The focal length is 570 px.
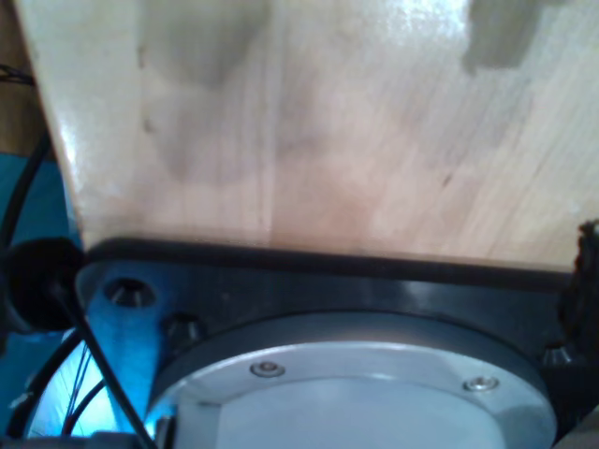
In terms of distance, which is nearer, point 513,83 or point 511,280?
point 513,83

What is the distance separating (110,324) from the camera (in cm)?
14.9

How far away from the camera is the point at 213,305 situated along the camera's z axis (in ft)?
0.466

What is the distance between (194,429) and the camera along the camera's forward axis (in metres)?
0.146

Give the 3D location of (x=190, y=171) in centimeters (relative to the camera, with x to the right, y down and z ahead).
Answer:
(-2.2, -1.2, 11.7)

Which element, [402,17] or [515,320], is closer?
[402,17]

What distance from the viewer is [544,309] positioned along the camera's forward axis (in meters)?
0.139

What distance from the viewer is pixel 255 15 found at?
9.3 centimetres

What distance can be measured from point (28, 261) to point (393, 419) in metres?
0.097

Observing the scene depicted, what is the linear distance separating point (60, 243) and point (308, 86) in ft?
0.285

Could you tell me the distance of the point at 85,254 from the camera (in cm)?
13.7

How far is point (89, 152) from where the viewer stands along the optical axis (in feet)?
0.377

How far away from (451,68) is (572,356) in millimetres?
95

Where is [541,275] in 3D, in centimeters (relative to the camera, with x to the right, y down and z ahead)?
(5.8, 1.1, 13.7)

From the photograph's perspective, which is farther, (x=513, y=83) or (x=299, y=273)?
(x=299, y=273)

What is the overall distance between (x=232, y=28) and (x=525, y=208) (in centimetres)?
7.1

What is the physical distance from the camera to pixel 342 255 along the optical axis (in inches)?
5.31

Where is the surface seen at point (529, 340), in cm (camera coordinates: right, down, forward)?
(6.0, 2.9, 14.9)

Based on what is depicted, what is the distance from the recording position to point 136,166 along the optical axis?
0.383 ft

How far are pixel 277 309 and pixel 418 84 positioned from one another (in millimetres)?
64
